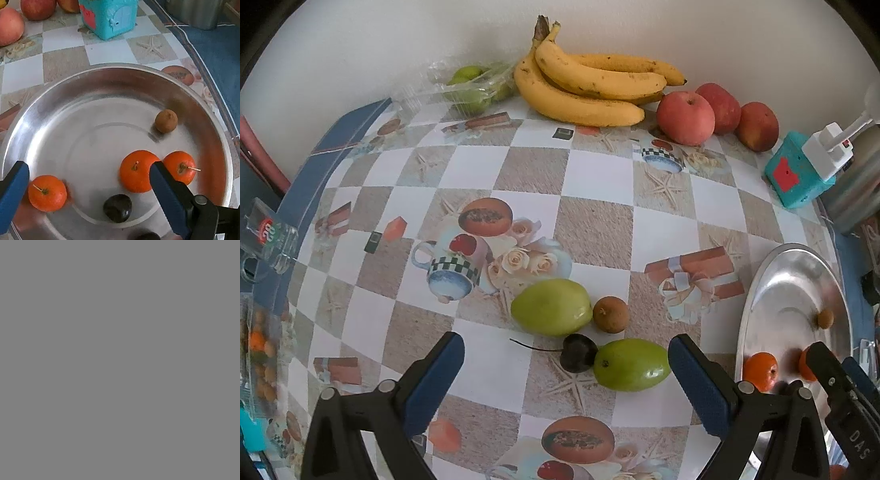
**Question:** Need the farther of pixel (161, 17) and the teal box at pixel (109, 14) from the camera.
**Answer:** Pixel (161, 17).

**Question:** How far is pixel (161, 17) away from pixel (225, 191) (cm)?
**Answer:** About 30.9 centimeters.

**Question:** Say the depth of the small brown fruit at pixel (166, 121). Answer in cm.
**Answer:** About 18.9 centimeters.

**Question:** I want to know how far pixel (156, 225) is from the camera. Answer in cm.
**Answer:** About 15.9 centimeters.

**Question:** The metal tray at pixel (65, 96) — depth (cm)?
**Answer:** About 19.5 centimeters.

